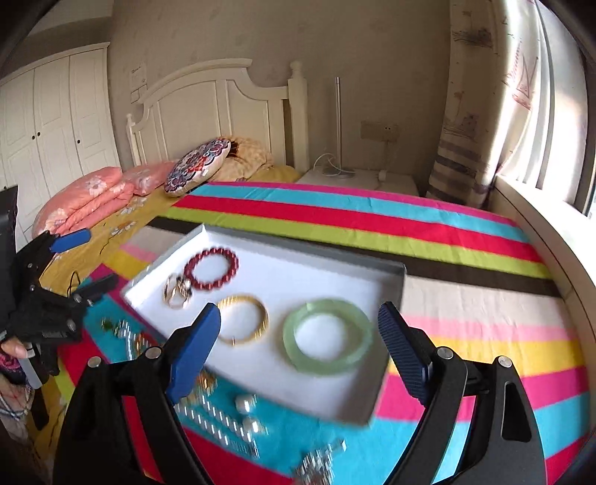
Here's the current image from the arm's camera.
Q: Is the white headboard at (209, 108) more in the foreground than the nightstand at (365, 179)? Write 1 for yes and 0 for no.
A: 0
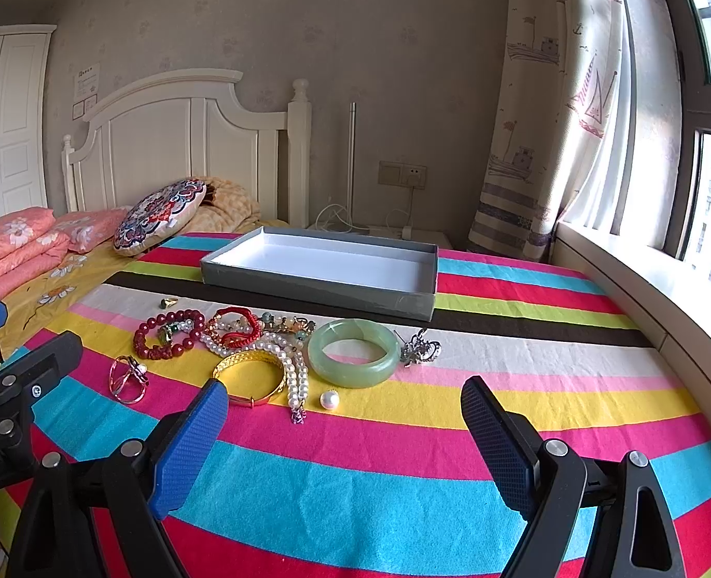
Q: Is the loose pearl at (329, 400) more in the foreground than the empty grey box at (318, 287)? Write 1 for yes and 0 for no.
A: 1
